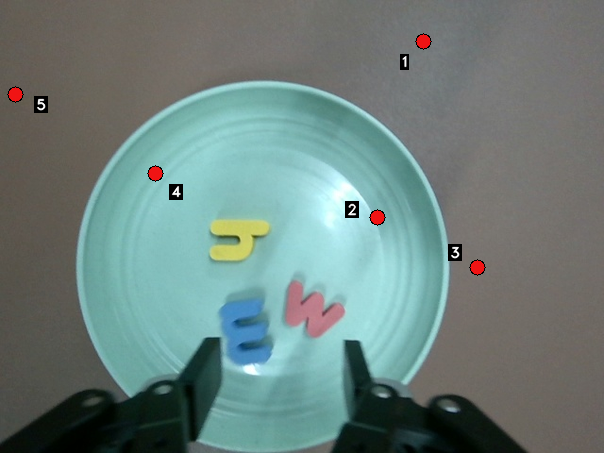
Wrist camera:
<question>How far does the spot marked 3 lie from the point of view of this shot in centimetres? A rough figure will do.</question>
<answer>23 centimeters.</answer>
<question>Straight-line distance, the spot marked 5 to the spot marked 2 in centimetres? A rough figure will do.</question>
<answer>23 centimeters.</answer>
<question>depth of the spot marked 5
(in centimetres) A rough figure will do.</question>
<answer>22 centimeters.</answer>
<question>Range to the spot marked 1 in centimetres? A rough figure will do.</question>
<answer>23 centimeters.</answer>
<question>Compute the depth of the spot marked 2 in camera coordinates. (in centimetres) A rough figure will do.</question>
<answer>22 centimeters.</answer>
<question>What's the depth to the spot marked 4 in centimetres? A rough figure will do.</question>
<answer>21 centimeters.</answer>
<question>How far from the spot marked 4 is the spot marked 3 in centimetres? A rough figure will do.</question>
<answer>20 centimeters.</answer>
